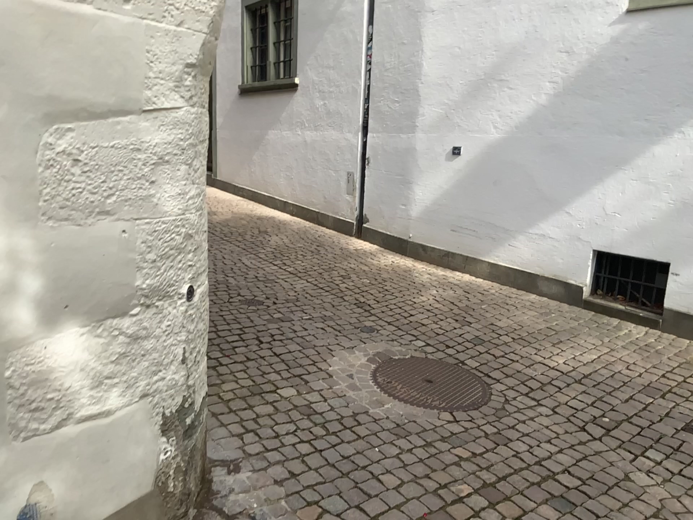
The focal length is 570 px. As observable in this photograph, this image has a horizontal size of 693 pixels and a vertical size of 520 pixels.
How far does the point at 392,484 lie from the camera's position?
2.42 meters

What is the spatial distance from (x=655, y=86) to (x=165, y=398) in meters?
4.10

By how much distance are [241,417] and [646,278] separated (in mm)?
3351

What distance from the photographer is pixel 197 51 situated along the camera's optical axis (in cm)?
184

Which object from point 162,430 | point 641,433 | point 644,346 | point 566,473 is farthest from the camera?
point 644,346

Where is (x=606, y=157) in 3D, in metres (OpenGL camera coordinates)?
(2.12, 0.82, -4.59)

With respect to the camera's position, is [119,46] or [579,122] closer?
[119,46]

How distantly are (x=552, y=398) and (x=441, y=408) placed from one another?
71cm

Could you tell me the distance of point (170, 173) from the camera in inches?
72.8

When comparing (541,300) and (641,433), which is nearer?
(641,433)

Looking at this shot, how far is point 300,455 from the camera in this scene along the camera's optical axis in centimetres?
257

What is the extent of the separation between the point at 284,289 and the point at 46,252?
3.32 meters

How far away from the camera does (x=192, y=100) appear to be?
1.87 metres

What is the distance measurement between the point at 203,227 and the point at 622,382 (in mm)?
2822

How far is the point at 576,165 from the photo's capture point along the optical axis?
188 inches

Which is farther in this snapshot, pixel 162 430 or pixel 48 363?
pixel 162 430

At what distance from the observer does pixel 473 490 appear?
95.7 inches

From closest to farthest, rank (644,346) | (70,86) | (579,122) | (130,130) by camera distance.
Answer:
(70,86) → (130,130) → (644,346) → (579,122)

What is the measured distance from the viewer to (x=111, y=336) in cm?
177

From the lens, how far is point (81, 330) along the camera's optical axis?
1.68m

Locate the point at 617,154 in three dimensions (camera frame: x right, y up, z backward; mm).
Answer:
(2176, 833, -4523)

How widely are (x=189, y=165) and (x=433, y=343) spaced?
2558mm

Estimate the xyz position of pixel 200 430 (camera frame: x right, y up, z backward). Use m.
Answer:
(-0.53, -0.64, -2.16)
